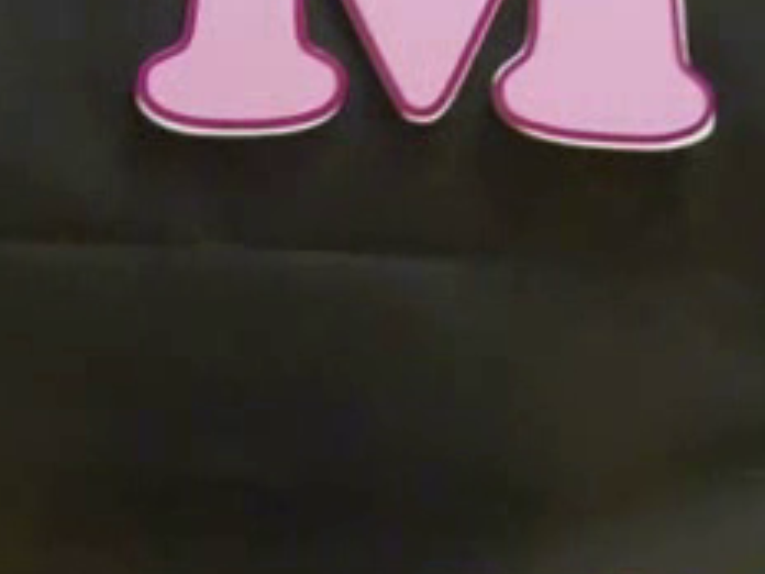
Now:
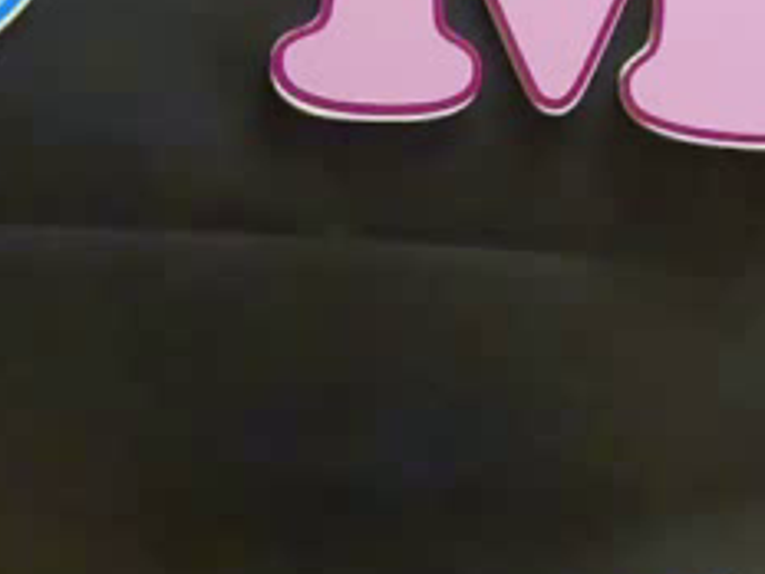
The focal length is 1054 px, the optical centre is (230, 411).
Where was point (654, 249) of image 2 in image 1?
[547, 252]
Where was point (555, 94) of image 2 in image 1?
[423, 102]
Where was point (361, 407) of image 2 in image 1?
[240, 407]
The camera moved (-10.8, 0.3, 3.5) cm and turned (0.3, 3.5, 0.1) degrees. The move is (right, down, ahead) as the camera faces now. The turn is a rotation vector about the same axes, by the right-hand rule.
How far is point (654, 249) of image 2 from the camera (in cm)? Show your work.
Match in image 1: (547, 252)
Lens distortion: too large to triangulate
Estimated depth: about 60.4 cm
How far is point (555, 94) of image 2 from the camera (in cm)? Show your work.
Match in image 1: (423, 102)
Lens distortion: too large to triangulate
Estimated depth: about 56.7 cm
